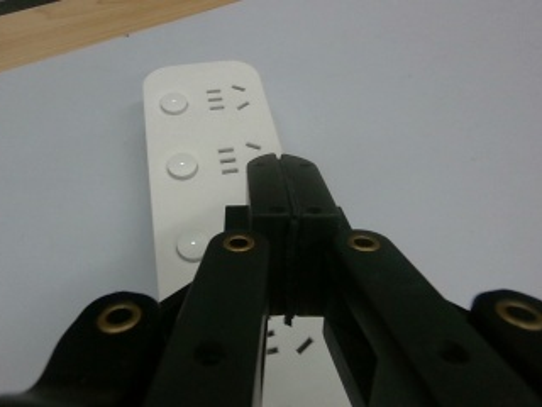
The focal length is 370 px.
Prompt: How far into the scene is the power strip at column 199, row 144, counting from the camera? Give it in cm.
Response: 18.6 centimetres

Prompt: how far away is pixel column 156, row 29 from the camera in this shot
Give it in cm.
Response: 28.0 centimetres

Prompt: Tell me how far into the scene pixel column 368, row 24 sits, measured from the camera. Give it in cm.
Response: 30.9 centimetres

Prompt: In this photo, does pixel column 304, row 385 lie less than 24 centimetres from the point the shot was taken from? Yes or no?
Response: yes

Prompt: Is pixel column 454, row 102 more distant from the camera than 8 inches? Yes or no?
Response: yes

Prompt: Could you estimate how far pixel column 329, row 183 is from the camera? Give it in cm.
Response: 22.1 centimetres

